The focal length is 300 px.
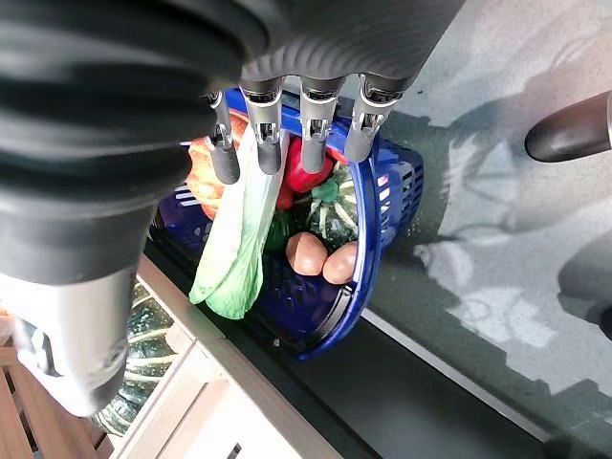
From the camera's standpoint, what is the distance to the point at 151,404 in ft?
1.31

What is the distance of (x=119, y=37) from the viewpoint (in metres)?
0.04

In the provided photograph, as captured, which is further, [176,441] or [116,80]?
[176,441]

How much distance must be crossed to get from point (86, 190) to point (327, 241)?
1.712 feet

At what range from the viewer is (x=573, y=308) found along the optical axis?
1.809ft

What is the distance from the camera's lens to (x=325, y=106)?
0.14m

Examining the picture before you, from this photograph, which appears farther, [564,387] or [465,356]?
[465,356]

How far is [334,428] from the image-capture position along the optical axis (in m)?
0.34

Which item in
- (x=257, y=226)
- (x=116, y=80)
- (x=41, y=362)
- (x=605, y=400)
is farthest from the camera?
(x=605, y=400)

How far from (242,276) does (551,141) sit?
0.51 metres

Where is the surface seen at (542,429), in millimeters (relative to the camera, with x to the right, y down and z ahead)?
(517, 378, 617)

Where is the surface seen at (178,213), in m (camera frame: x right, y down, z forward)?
(-0.229, -0.063, 0.629)

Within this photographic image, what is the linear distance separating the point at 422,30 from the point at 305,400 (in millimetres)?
370

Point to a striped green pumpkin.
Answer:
(143, 338)

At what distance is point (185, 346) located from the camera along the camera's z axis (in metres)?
0.41

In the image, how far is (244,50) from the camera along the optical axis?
0.203 ft

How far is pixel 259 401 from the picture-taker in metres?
0.33

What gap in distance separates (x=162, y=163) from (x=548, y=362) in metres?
0.79
